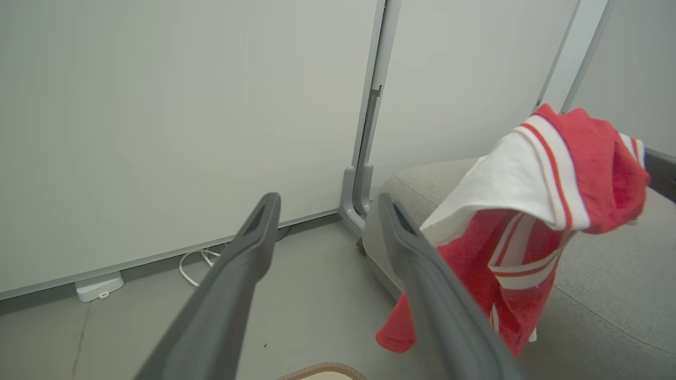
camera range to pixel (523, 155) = 13.7 cm.
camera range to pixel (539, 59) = 110.0 cm.
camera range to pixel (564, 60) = 108.9 cm.
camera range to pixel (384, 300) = 68.1 cm.
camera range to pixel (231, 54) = 52.6 cm.
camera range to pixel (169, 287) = 64.0 cm.
